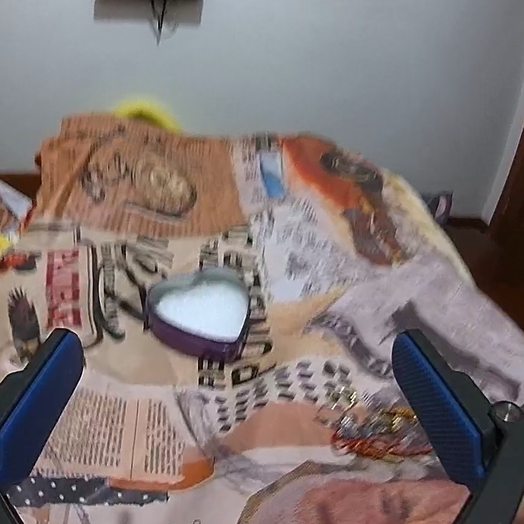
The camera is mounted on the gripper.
est. distance the patterned bedspread at column 188, row 488 to the purple heart-shaped box at column 184, row 316 ... 6.6 inches
nearer item, the purple heart-shaped box at column 184, row 316 vs the patterned bedspread at column 188, row 488 ... The patterned bedspread
gripper opening for the purple heart-shaped box at column 184, row 316 ... 3.8 inches
